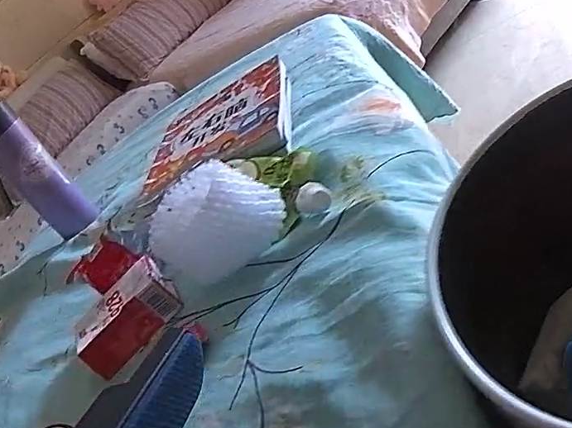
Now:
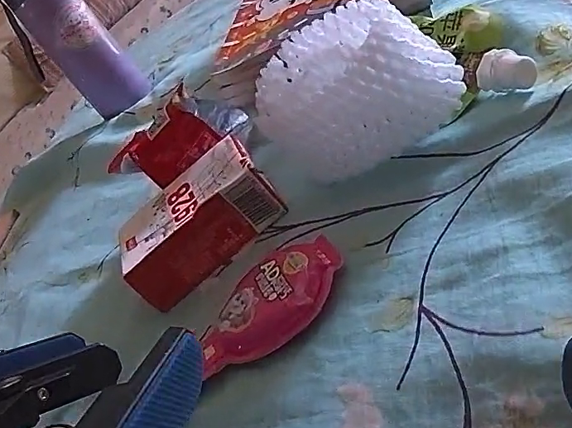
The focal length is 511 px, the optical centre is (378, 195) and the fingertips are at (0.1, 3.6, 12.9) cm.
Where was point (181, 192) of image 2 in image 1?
[114, 297]
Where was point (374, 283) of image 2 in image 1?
[225, 349]
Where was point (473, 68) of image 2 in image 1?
[295, 198]
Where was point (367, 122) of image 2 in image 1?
[218, 246]
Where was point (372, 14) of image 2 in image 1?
[212, 174]
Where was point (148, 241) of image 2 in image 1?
[93, 331]
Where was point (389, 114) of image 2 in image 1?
[231, 240]
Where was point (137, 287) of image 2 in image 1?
[89, 363]
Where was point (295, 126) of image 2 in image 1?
[176, 251]
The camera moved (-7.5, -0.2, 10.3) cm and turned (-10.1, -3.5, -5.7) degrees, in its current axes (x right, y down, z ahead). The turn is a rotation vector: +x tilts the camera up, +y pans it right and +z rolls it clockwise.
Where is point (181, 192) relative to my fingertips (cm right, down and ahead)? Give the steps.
Same point in image 1: (114, 297)
Lens distortion: too large to triangulate
Estimated depth ≈ 24.7 cm
Right of the camera ≈ -10.0 cm
Down from the camera ≈ -0.1 cm
From the fingertips = (right, down, depth) - fingertips = (-10.0, -0.1, 24.7) - (0.1, 3.6, 12.9) = (-10.1, -3.7, 11.8) cm
Would the fingertips close on that exact spot? no
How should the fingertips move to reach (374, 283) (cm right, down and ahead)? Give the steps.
Same point in image 1: (225, 349)
Lens distortion: too large to triangulate
Estimated depth ≈ 18.7 cm
Right of the camera = (x - centre x) * depth / focal length = (374 - 378) * 18.7 / 511 = -0.1 cm
Down from the camera = (y - centre y) * depth / focal length = (283 - 195) * 18.7 / 511 = 3.2 cm
From the fingertips = (right, down, depth) - fingertips = (-0.1, 3.2, 18.7) - (0.1, 3.6, 12.9) = (-0.2, -0.4, 5.8) cm
Would the fingertips close on that exact spot? no
